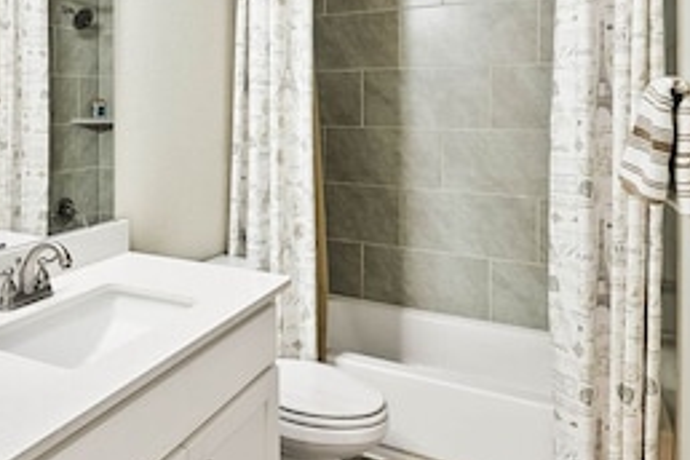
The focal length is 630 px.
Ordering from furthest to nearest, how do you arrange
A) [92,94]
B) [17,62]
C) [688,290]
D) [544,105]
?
[544,105] > [688,290] > [92,94] > [17,62]

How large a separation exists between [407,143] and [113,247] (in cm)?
152

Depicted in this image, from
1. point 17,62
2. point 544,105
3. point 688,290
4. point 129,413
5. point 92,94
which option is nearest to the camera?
point 129,413

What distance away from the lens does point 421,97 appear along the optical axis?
278 centimetres

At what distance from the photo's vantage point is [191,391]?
1.20 meters

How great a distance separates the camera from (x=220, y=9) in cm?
214

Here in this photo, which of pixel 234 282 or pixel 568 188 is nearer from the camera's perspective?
pixel 234 282

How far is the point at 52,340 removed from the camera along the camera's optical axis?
1.33m

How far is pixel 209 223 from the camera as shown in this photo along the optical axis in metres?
2.21

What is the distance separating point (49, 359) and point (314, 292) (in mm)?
1206

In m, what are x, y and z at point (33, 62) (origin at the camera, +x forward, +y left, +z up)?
(1.36, 0.76, 0.40)

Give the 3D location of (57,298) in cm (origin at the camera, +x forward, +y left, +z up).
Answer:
(135, 65, -15)

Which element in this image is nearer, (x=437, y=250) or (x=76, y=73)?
(x=76, y=73)

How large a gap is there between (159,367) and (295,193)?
1.34 metres

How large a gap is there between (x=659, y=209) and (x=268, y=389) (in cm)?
119

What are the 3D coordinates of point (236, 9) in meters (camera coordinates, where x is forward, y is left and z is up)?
(2.20, 0.41, 0.82)

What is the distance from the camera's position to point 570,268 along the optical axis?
2116mm

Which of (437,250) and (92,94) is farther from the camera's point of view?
(437,250)

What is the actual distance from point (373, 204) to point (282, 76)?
2.90 feet

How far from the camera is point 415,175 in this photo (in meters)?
2.87

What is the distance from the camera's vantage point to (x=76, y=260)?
5.11ft

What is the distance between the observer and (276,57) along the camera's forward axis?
7.22 ft

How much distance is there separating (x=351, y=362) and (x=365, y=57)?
1.29 m
